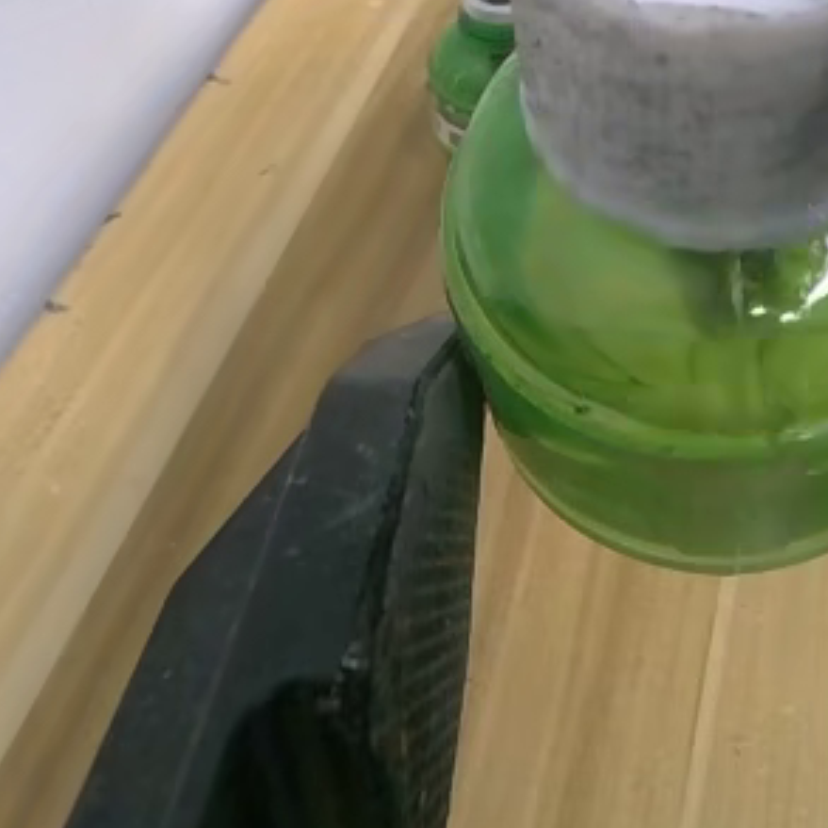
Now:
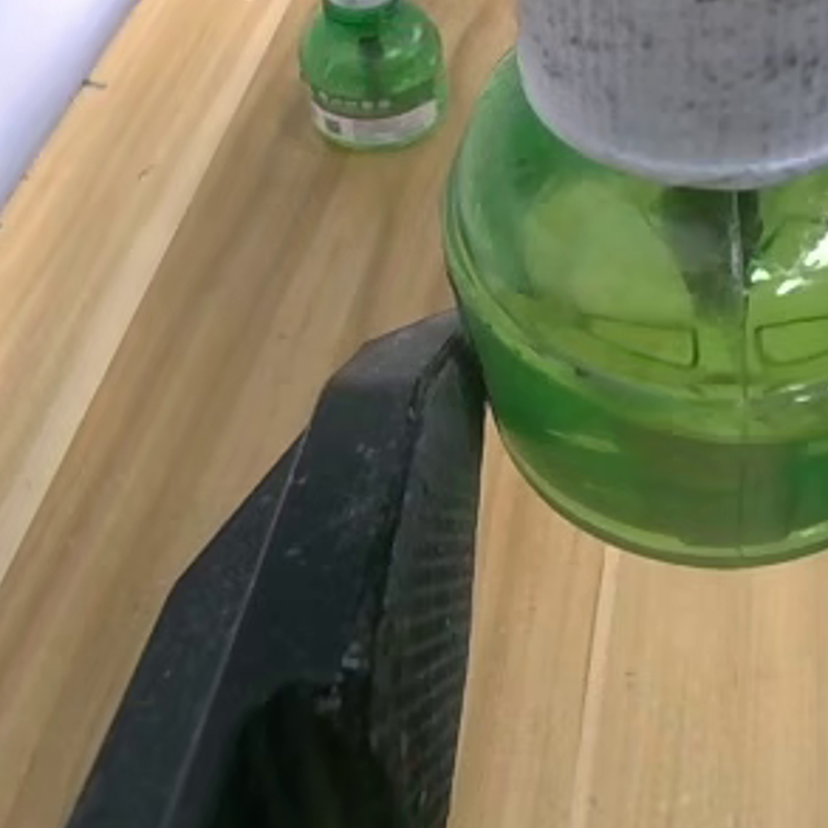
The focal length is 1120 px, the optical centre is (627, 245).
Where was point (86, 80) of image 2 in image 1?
[210, 74]
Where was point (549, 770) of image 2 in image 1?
out of view
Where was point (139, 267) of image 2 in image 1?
[255, 267]
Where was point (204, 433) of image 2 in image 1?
hidden
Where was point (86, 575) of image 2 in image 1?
hidden
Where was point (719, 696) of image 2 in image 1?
out of view
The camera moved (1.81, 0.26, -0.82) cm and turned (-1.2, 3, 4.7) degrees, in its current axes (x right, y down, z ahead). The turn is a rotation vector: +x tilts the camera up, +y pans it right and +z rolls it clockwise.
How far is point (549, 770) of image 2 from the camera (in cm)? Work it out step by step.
In image 1: out of view, so can't triangulate
Estimated depth ≈ 22.4 cm
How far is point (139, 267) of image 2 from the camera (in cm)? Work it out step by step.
In image 1: (255, 267)
Lens distortion: small
Corrected for the turn = (255, 267) rotated by (1.2, -3, -4.7) degrees = (191, 277)
Parallax in x = 191 - 139 = 52 px
Pixels from centre = 191 - 627 = -436 px
Depth = (focal length × move right - pixels from centre × move ahead) / parallax = (1120 × 1.81 - (-436) × (-0.82)) / 52 = (2027.2 - 357.52) / 52 = 1669.68 / 52 = 32.1 cm
